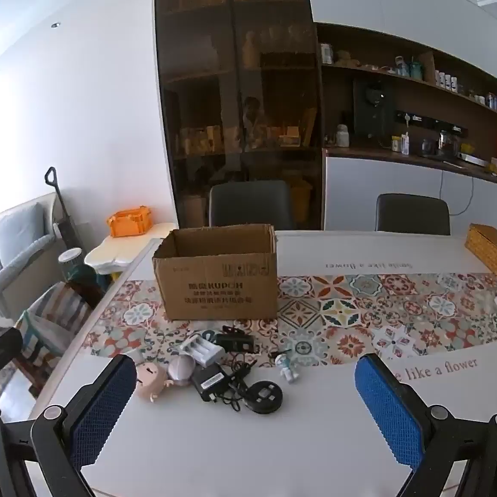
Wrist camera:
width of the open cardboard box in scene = 231 millimetres
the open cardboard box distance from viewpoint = 477 millimetres
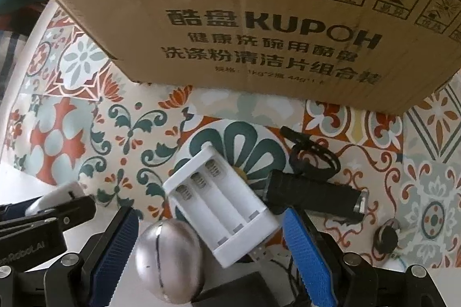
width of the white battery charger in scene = 48 millimetres
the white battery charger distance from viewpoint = 169 millimetres
